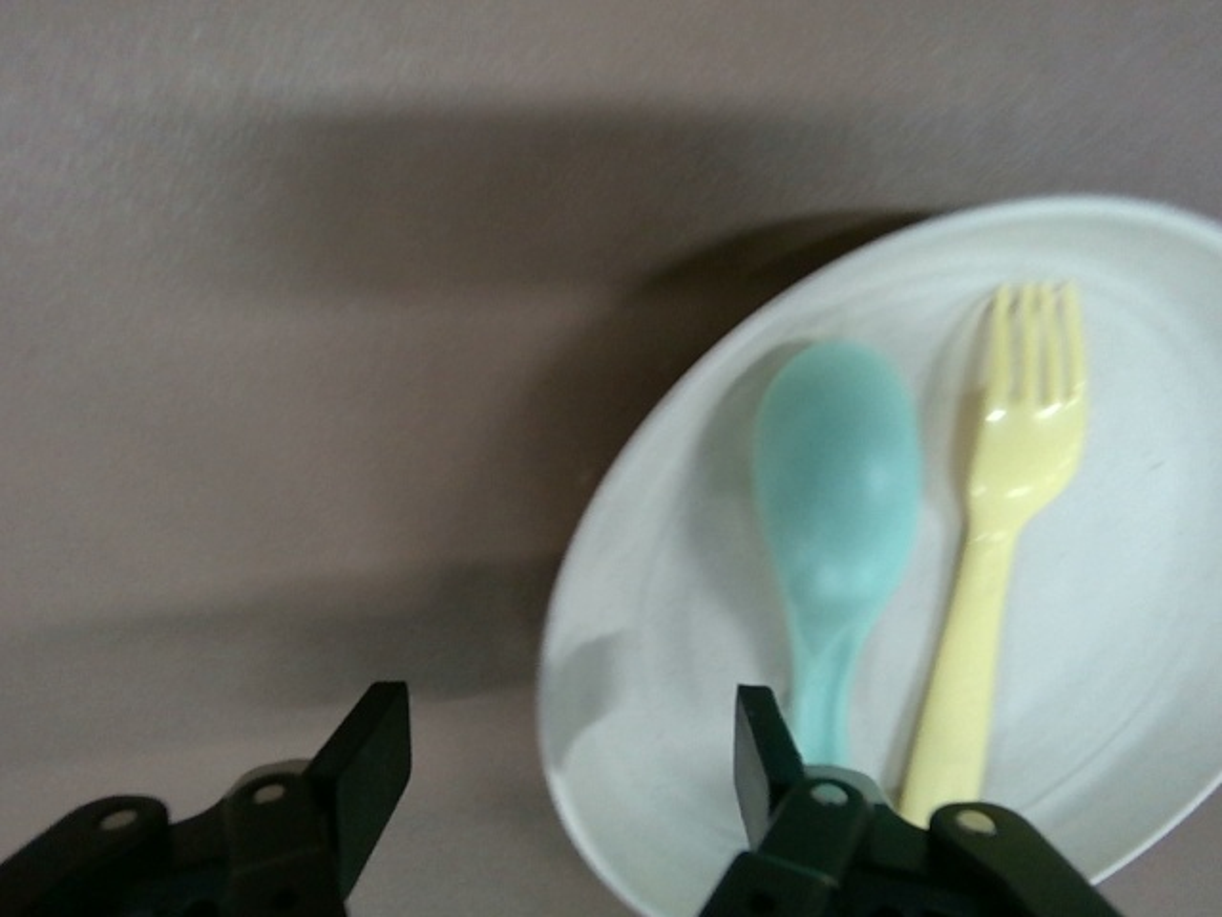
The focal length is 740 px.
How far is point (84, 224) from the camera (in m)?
0.12
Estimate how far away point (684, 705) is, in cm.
18.0
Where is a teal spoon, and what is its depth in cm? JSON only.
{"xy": [837, 440], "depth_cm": 14.7}
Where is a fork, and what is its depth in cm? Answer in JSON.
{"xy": [1033, 411], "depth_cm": 16.2}
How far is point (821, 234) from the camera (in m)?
0.15
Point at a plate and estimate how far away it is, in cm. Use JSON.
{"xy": [1104, 749], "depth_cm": 20.9}
